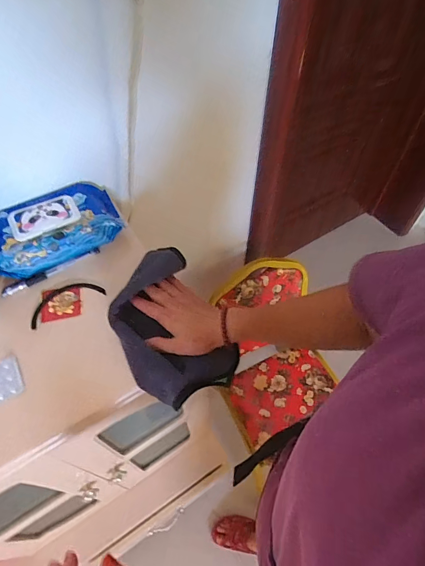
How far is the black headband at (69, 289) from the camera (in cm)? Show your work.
Edges: (30, 326), (105, 289)
Real span ≈ 12.4 cm
Span in the image = √((105 − 30)² + (326 − 289)²) = 84 px
Focal length ≈ 360 px
Depth = focal length × real span ÷ span in the image = 360 × 12.4 ÷ 84 = 53.1 cm
